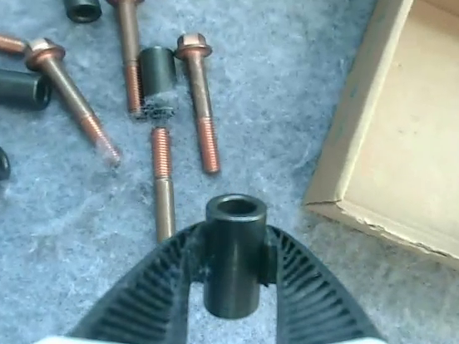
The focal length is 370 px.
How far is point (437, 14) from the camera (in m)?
0.237
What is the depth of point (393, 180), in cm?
21.7
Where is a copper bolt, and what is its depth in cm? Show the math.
Location: (192, 47)
Edges: (192, 34), (201, 156)
Apparent size = sqrt((201 - 192)**2 + (156 - 34)**2) = 122 px
Actual size ~ 6.5 cm
Depth = focal length * actual size / apparent size = 370 * 6.5 / 122 = 19.7 cm
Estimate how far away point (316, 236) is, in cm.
20.7
